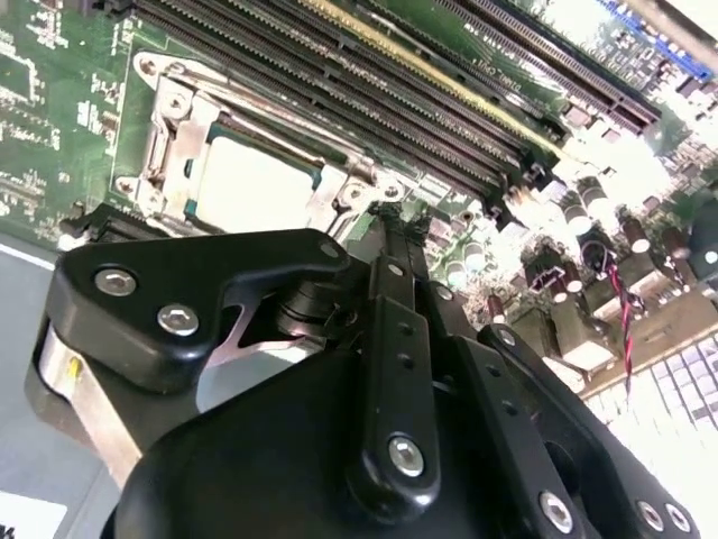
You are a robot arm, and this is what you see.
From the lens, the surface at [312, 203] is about 171 mm away.
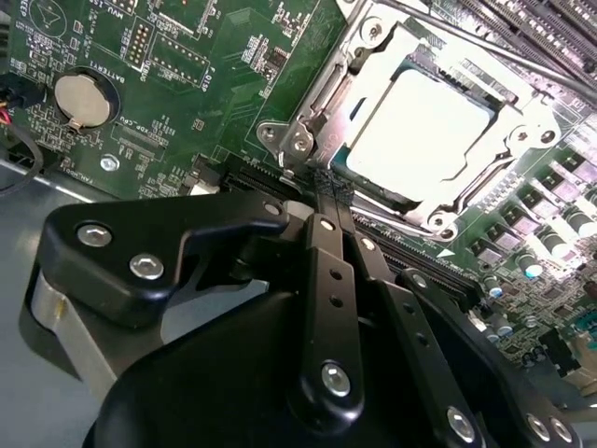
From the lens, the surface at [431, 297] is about 108 mm away.
